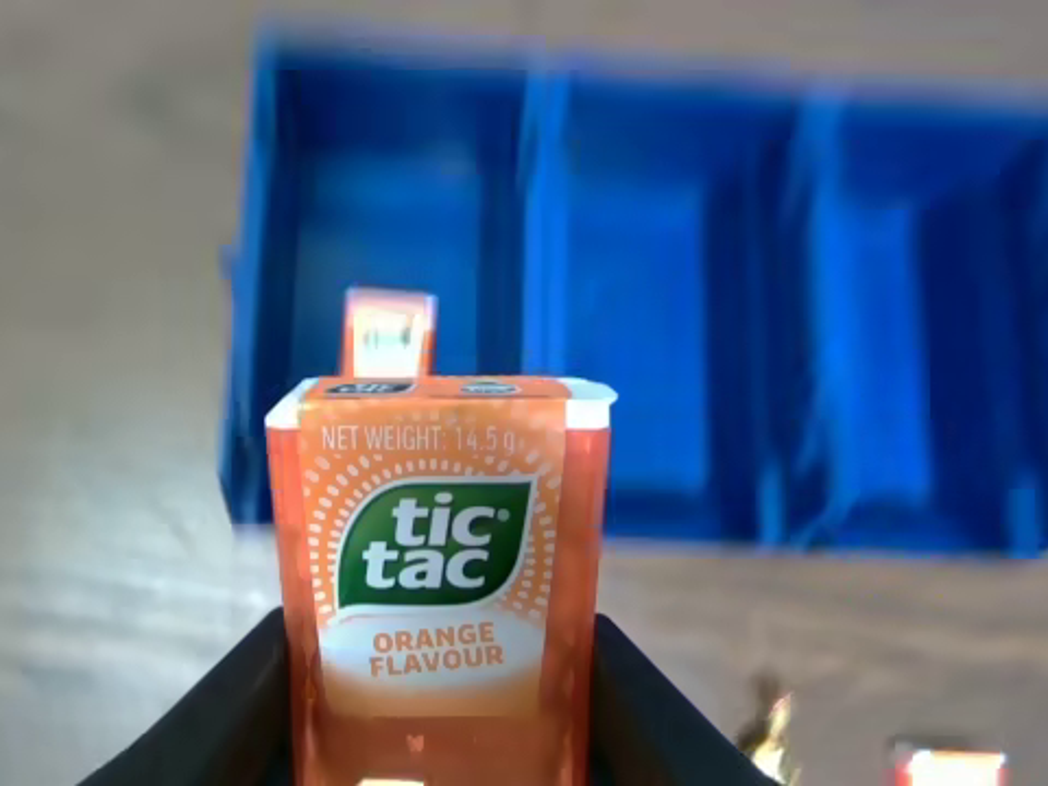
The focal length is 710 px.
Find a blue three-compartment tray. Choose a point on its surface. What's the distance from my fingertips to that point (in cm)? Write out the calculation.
Where the fingertips would meet: pixel (427, 656), depth ≈ 9.6 cm
Blue three-compartment tray: pixel (802, 258), depth ≈ 23.8 cm
Ahead = object depth − fingertip depth = 23.8 − 9.6 = 14.2 cm
Right of the fingertips ≈ 12.7 cm
Down from the fingertips ≈ -8.2 cm
Straight-line distance = √(ahead² + right² + down²) = √(14.2² + 12.7² + (-8.2)²) = 20.7 cm
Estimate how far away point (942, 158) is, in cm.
28.3
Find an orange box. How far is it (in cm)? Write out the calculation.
Pixel: (437, 470)
Edges: (282, 581), (594, 581)
Apparent size = 594 − 282 = 312 px
True size ≈ 3.5 cm
Distance = focal length × true size ÷ apparent size = 710 × 3.5 ÷ 312 = 8.0 cm
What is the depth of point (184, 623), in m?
0.275
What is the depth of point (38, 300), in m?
0.289
